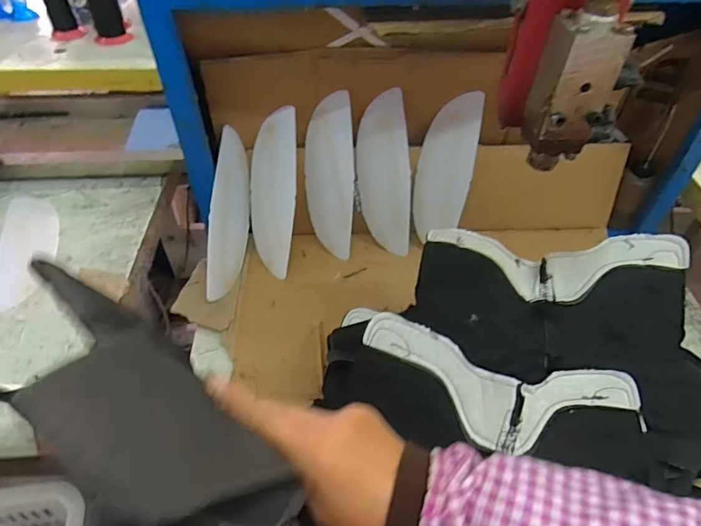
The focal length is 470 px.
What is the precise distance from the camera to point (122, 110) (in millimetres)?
821

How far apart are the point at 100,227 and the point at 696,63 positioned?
2.608ft

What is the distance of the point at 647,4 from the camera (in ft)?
1.589

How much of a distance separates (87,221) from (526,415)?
0.600 meters

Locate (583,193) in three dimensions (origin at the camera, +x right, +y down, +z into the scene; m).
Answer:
(0.344, -0.103, 0.691)

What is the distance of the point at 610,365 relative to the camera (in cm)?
41.5

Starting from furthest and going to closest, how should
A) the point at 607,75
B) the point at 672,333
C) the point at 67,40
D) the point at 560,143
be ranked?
the point at 67,40 > the point at 672,333 > the point at 560,143 > the point at 607,75

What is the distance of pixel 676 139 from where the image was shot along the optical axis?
617 millimetres

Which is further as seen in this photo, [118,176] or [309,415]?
[118,176]

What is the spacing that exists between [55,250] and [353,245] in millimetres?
394

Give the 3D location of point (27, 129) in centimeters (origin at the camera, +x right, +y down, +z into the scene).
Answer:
(-55.0, -22.8, 79.7)

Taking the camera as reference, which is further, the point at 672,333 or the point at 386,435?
the point at 672,333

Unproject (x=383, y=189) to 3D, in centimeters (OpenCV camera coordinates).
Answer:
(4.6, -10.2, 64.5)

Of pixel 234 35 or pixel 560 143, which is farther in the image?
pixel 234 35

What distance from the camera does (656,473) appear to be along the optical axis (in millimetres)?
381

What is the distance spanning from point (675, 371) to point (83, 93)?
0.948 metres

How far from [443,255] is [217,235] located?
293 mm

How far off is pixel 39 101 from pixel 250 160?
470mm

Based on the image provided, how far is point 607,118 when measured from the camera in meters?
0.320

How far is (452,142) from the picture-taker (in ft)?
2.050

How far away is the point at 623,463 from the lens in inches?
14.92

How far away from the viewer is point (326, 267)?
0.650 metres

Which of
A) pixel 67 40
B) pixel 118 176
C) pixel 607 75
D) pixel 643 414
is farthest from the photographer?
pixel 67 40
